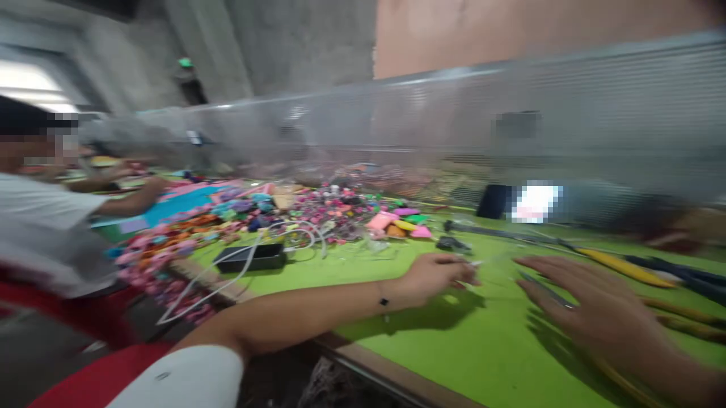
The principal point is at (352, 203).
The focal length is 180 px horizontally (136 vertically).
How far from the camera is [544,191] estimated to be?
22.40 inches

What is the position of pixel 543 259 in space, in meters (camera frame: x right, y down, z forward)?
(0.260, 0.101, 0.244)

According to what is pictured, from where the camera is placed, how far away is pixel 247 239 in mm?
506

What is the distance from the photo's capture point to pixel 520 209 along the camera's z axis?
61.1 cm

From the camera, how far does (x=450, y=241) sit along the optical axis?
0.447 metres

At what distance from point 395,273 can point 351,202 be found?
0.304 m

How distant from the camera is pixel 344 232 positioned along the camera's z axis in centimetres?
50.8

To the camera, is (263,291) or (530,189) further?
(530,189)

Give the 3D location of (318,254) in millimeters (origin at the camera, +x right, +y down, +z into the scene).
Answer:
(-83, 161, 433)

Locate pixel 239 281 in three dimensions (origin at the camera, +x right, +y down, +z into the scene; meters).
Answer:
(-0.232, 0.209, 0.364)

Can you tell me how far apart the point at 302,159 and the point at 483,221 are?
1.359 meters

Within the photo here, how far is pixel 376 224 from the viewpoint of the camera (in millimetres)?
520

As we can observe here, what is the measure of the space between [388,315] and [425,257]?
12.9 centimetres

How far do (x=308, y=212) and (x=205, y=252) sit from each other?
0.291 meters

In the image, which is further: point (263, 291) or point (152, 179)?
point (152, 179)

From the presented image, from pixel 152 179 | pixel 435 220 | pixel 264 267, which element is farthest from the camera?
pixel 152 179

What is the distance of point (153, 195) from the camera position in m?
0.759

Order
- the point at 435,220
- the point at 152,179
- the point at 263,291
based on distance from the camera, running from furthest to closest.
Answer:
the point at 152,179
the point at 435,220
the point at 263,291

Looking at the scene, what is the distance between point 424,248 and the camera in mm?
445

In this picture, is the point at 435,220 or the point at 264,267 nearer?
the point at 264,267

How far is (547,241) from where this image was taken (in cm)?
47.4

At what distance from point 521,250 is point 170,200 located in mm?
1355

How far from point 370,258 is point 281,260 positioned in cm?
20.1
